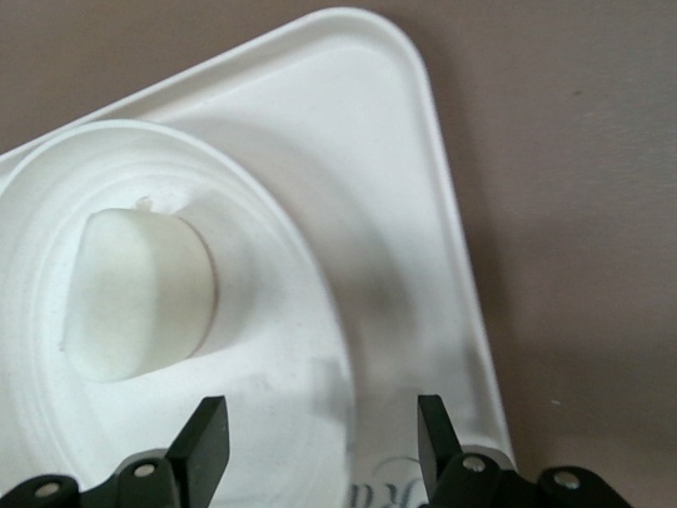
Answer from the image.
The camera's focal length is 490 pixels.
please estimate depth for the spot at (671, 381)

0.139 meters.

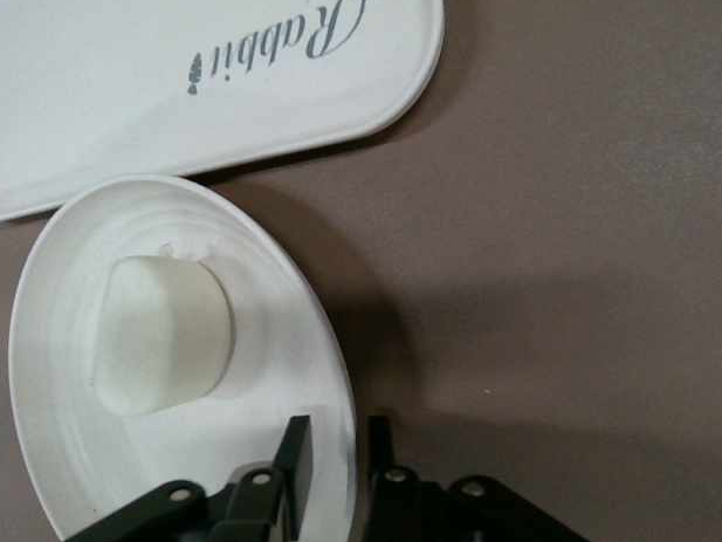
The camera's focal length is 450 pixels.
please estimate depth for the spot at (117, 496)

0.226 meters.

